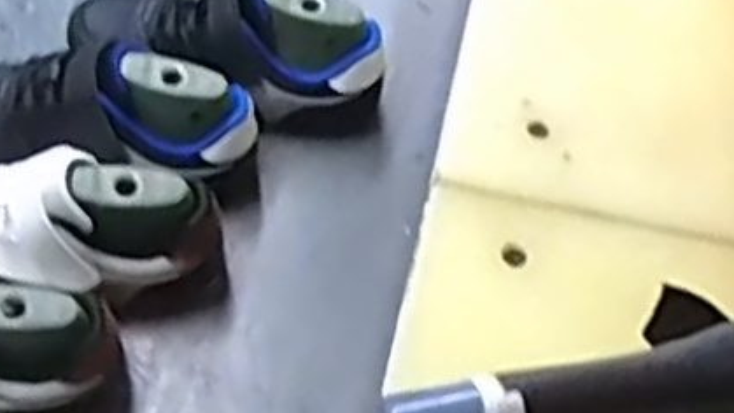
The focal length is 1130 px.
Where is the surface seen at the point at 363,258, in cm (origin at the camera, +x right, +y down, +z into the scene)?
(-0.2, 2.8, 60.7)

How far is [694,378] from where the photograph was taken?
41.9 centimetres

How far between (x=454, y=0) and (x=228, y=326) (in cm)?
27.0

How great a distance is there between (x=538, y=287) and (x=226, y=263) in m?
0.172

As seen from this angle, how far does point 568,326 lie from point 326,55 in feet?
0.652

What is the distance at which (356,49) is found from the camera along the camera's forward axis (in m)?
0.620

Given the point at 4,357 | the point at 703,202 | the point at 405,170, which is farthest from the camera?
the point at 405,170

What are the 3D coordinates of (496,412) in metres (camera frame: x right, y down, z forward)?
(0.045, 0.071, 0.394)

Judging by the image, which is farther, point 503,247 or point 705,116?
point 705,116

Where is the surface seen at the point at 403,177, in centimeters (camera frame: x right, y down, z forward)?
(2.0, -1.6, 64.0)

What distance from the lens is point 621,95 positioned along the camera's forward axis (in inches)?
24.51

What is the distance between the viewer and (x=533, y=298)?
1.800 feet

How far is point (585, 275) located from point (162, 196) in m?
0.209

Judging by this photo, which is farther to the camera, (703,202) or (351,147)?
(351,147)

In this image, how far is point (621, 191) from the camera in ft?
1.899

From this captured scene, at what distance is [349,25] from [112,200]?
16.6 centimetres

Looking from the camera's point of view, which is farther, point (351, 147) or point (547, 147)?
point (351, 147)

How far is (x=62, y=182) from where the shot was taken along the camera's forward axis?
53.2 centimetres

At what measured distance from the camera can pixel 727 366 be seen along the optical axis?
1.383ft

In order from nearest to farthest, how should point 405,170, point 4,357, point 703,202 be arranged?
point 4,357 < point 703,202 < point 405,170

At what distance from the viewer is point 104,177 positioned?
1.763 ft

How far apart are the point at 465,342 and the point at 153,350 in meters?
0.162

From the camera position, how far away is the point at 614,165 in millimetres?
590
